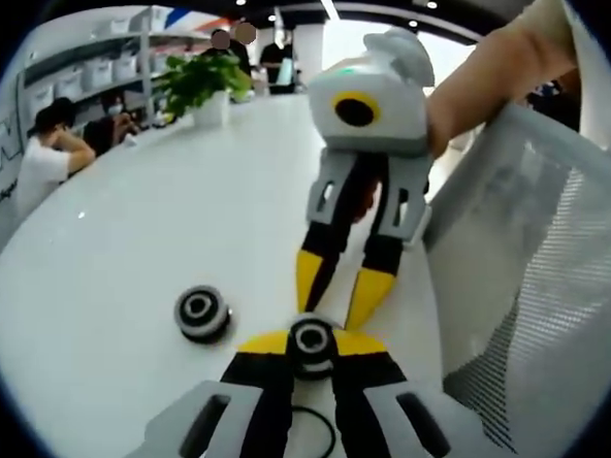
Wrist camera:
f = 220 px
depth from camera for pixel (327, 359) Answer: 11.2 cm
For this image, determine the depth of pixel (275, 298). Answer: 16.6 cm
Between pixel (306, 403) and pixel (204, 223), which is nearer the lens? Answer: Pixel (306, 403)
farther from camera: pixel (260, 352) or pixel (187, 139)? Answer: Pixel (187, 139)
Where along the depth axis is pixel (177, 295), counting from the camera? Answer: 16.1 cm
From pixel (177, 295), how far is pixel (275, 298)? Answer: 8.8 cm
